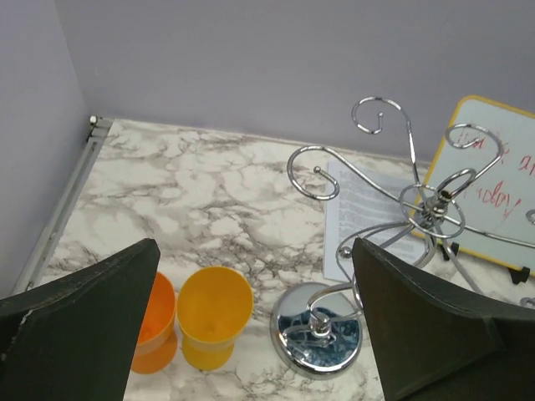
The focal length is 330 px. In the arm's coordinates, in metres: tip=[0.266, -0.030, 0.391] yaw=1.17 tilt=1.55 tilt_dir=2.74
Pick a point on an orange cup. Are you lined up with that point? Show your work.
Orange cup: at (156, 340)
Where the gripper would land, going straight down: (207, 392)
Offset right in the image ≈ -0.064 m
Offset up in the image ≈ 0.025 m
Image right, in the arm's axes = (cos(yaw), sin(yaw)) = (cos(1.17), sin(1.17)) = (0.390, 0.921)
Image up, in the arm's axes = (-sin(yaw), cos(yaw)) = (-0.921, 0.390)
Move = offset right × image right + offset up × image up = -0.064 × (0.390, 0.921) + 0.025 × (-0.921, 0.390) = (-0.048, -0.049) m
Target = tip + move = (0.266, -0.030) + (-0.048, -0.049) = (0.218, -0.079) m
Distance to move = √((-0.048)² + (-0.049)²) = 0.069 m
Lined up (within 0.02 m)? 0.069 ≥ 0.02, so no
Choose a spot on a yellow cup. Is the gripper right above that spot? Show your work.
Yellow cup: at (216, 301)
Where the gripper would land, going straight down: (207, 392)
Offset right in the image ≈ -0.005 m (as if seen from straight overhead; perspective puts the point's pixel right of the landing spot)
Offset up in the image ≈ 0.085 m
Image right, in the arm's axes = (cos(yaw), sin(yaw)) = (cos(1.17), sin(1.17)) = (0.390, 0.921)
Image up, in the arm's axes = (-sin(yaw), cos(yaw)) = (-0.921, 0.390)
Move = offset right × image right + offset up × image up = -0.005 × (0.390, 0.921) + 0.085 × (-0.921, 0.390) = (-0.080, 0.029) m
Target = tip + move = (0.266, -0.030) + (-0.080, 0.029) = (0.186, -0.001) m
Distance to move = √((-0.080)² + 0.029²) = 0.085 m
Lined up (within 0.02 m)? 0.085 ≥ 0.02, so no
